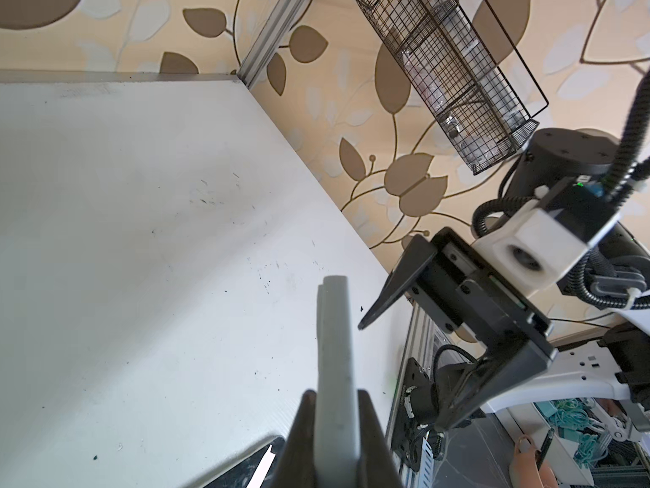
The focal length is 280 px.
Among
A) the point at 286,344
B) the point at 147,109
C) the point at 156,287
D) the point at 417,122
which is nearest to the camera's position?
the point at 156,287

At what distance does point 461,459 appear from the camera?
0.592m

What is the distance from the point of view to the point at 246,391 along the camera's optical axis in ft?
1.210

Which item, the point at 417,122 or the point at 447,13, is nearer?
the point at 447,13

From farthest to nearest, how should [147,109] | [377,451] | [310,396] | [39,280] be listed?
[147,109], [39,280], [310,396], [377,451]

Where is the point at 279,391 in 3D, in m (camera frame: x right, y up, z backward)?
(-0.064, -0.193, -0.396)

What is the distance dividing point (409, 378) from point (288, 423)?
0.301m

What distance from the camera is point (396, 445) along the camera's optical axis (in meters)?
0.494

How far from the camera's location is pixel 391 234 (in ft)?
2.551

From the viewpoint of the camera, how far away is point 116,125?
42.2 cm

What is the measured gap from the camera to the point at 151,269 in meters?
0.361

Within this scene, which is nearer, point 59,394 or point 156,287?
point 59,394

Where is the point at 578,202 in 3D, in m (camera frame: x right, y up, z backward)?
(0.128, 0.020, -0.137)

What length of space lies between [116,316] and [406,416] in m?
0.488

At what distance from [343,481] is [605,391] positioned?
0.515 meters

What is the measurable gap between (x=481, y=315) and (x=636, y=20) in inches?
23.58

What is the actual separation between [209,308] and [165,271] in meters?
0.071

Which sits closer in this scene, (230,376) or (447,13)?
(230,376)

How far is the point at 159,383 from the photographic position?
0.313 m

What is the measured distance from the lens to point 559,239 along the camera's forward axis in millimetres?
137

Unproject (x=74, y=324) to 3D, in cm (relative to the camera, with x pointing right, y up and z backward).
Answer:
(-24.9, -7.4, -29.1)

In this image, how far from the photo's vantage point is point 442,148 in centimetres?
64.0

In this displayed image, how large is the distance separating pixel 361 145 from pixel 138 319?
0.583 m
